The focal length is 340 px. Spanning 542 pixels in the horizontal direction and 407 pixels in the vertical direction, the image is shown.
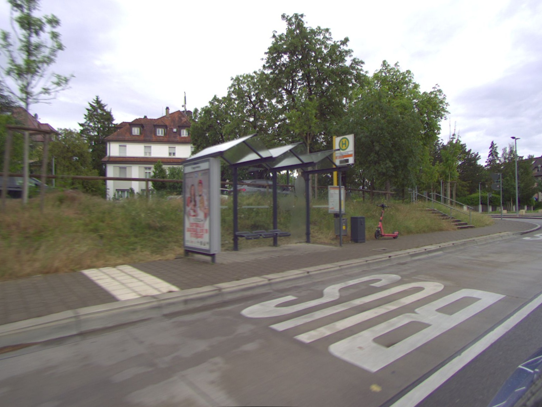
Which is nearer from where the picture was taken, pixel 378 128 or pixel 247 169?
pixel 378 128

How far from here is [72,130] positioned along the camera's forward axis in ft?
135

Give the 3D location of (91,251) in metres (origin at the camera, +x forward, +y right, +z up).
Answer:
(7.14, -3.87, -1.00)

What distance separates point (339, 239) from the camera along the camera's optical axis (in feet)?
36.4

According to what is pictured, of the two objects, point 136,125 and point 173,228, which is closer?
point 173,228

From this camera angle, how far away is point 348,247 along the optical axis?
9.76m

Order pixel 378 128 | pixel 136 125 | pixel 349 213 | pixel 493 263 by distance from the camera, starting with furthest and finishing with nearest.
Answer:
pixel 136 125 > pixel 378 128 > pixel 349 213 > pixel 493 263

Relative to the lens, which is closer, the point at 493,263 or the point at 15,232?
the point at 15,232

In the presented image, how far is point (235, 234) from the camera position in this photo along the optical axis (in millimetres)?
9198

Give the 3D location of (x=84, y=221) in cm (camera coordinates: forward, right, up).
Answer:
(843, -476, -46)

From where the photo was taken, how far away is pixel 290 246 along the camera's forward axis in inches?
396

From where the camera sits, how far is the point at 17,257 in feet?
20.5

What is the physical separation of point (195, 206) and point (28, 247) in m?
3.51

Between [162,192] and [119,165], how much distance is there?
139ft

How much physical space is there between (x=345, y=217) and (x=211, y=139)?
20068 mm

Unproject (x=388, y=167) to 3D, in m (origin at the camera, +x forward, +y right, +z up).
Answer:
(15.53, 5.35, 1.57)

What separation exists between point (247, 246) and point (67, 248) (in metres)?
4.59

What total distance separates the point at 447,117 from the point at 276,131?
45.1 ft

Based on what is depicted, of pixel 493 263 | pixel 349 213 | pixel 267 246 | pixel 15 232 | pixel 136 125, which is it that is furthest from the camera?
pixel 136 125

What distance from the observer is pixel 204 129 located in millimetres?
31483

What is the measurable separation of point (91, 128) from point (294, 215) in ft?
177

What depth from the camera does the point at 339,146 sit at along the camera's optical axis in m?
11.4

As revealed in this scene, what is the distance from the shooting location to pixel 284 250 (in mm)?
9077
